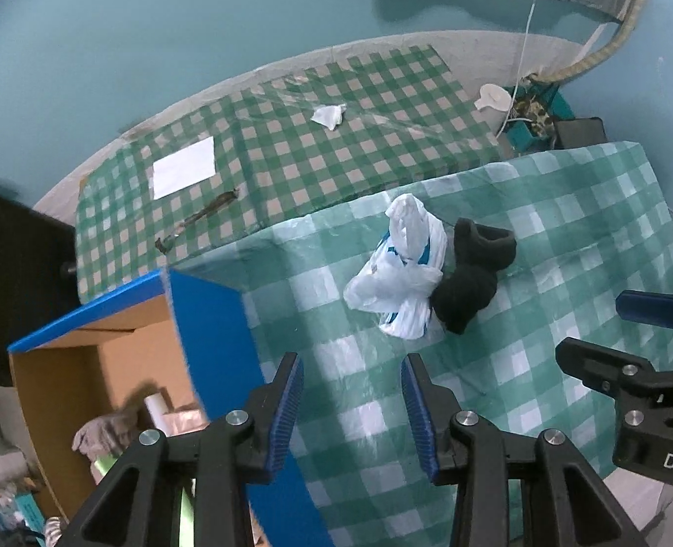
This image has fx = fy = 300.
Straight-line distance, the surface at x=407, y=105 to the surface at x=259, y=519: 78.1cm.
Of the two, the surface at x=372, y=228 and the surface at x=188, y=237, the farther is the surface at x=188, y=237.
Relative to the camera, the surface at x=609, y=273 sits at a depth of 22.7cm.
